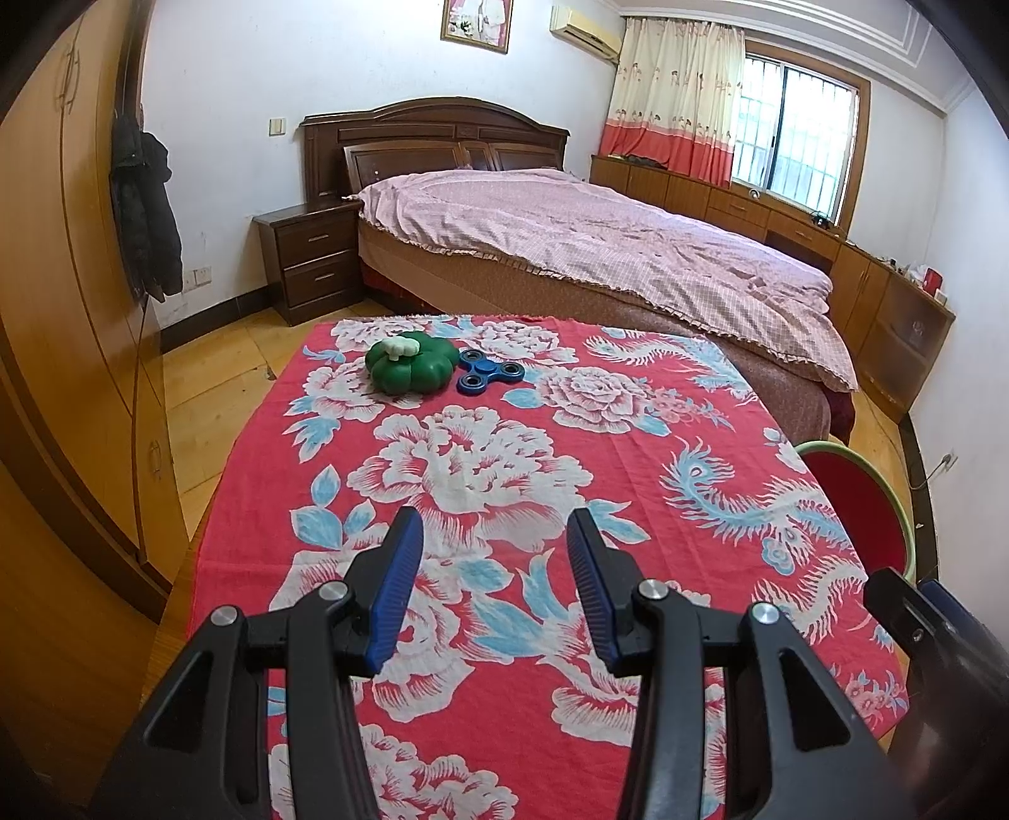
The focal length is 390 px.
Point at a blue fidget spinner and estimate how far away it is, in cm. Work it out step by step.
Position in the image: (485, 371)
Opposite edges: (469, 372), (523, 378)
Apparent size = √((523 − 469)² + (378 − 372)²) = 54 px
Actual size ≈ 5.5 cm
Distance = focal length × actual size / apparent size = 390 × 5.5 / 54 = 39.7 cm
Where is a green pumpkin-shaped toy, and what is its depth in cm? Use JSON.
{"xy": [408, 363], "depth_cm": 35.9}
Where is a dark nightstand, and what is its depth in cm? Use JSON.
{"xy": [309, 243], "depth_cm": 143.3}
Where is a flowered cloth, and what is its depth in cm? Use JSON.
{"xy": [495, 713], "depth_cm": 16.3}
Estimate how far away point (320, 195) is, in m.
1.611
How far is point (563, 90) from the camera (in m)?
2.252
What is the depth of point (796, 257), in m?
2.114
